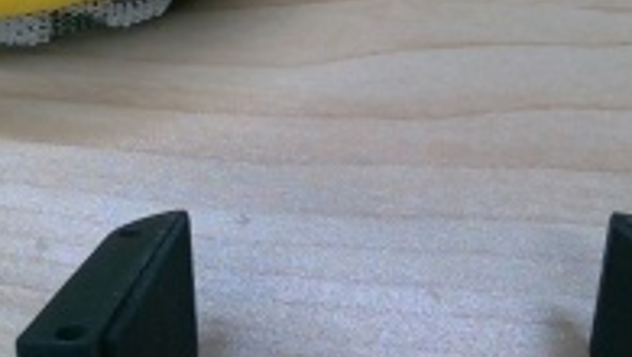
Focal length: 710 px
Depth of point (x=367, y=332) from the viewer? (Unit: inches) Somewhere near 4.2 inches.
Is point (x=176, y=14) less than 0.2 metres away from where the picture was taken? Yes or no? Yes.
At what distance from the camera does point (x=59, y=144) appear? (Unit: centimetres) Maybe 12.7 centimetres.
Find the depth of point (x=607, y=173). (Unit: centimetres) Estimated at 12.2 centimetres.
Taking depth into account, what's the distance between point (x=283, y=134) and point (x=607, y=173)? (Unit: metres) My estimate is 0.058 metres.
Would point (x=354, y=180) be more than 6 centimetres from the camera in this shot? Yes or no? Yes.
